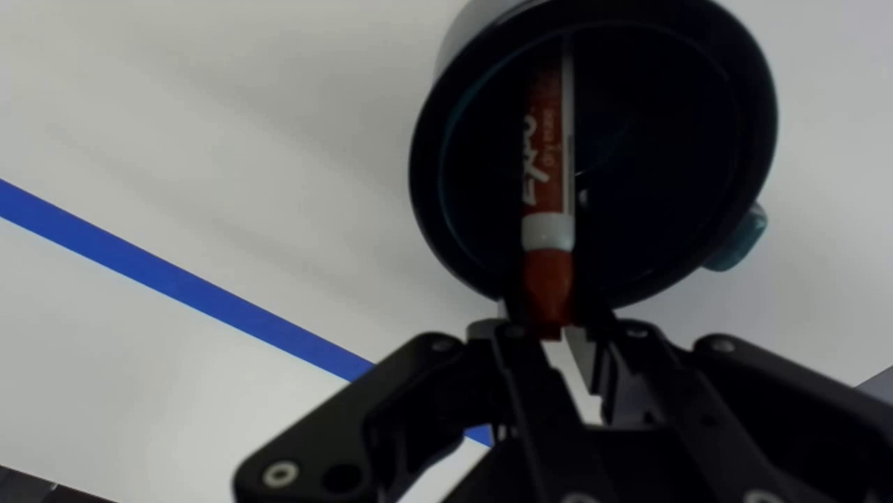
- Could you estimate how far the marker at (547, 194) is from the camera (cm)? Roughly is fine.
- 14 cm
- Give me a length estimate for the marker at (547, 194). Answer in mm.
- 80 mm
